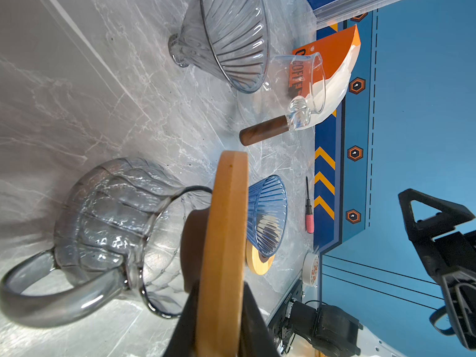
Which of the dark handle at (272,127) or the tape roll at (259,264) sits with a smaller gap to the image's upper border? Return JSON.
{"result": "the dark handle"}
If you convert top-origin pixel y to y-up coordinates using y' = height - y, which has the larger y', the tape roll or the dark handle? Return JSON.
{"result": "the dark handle"}
If the gripper sweeps from the far right of the camera view to the far left, does it pass the dark handle before or after passing its current position? Return JSON.
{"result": "before"}
